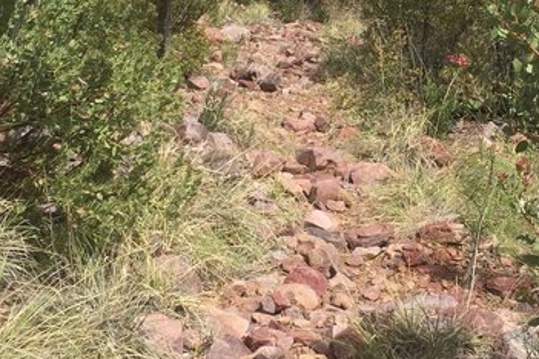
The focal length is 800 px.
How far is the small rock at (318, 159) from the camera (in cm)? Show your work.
Edges: (296, 157), (339, 161)
True span: about 33.2 cm
Apparent span = sqrt((339 - 296)^2 + (161 - 157)^2) = 43 px
Distance from the camera = focal length * true span / apparent span = 800 * 33.2 / 43 = 617.7 cm
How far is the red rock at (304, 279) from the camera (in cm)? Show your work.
Edges: (288, 272), (328, 289)
True span: about 24.2 cm
Apparent span = sqrt((328 - 288)^2 + (289 - 272)^2) = 43 px
Distance from the camera = focal length * true span / apparent span = 800 * 24.2 / 43 = 450.2 cm
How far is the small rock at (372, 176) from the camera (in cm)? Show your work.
Edges: (347, 174), (392, 174)
True span: about 33.5 cm
Apparent span = 392 - 347 = 45 px
Distance from the camera = focal length * true span / apparent span = 800 * 33.5 / 45 = 595.6 cm
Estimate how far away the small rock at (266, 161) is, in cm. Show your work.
Edges: (249, 163), (284, 163)
True span: about 24.8 cm
Apparent span = 284 - 249 = 35 px
Distance from the camera = focal length * true span / apparent span = 800 * 24.8 / 35 = 566.9 cm
